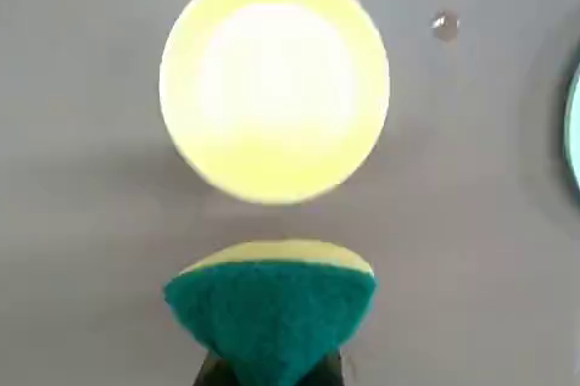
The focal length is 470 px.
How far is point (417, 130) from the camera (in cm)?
30.1
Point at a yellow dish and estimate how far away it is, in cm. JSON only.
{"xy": [274, 82], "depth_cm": 28.1}
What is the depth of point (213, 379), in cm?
11.9
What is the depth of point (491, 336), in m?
0.35
